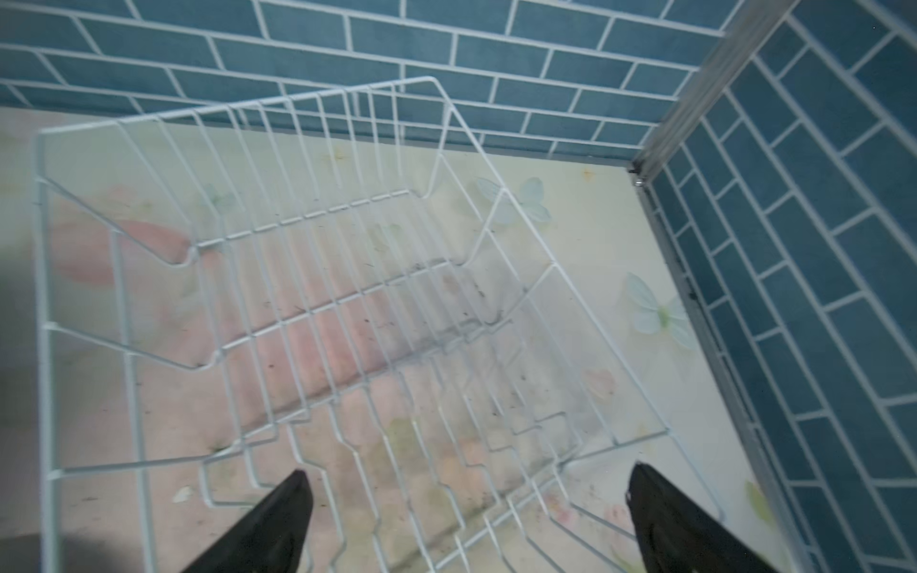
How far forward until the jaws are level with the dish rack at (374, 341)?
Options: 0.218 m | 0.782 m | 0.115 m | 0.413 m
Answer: 0.218 m
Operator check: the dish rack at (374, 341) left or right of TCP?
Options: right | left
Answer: left
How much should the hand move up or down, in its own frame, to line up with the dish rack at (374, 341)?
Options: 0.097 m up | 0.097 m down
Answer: 0.097 m down
